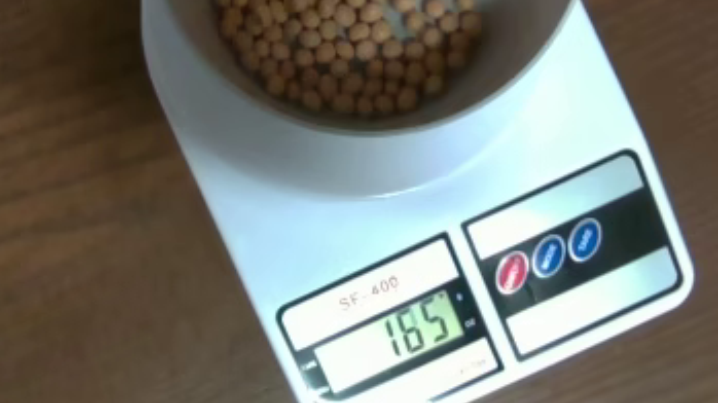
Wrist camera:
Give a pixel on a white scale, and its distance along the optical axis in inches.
[264, 241], 9 inches
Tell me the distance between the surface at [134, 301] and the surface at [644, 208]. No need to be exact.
8 inches.
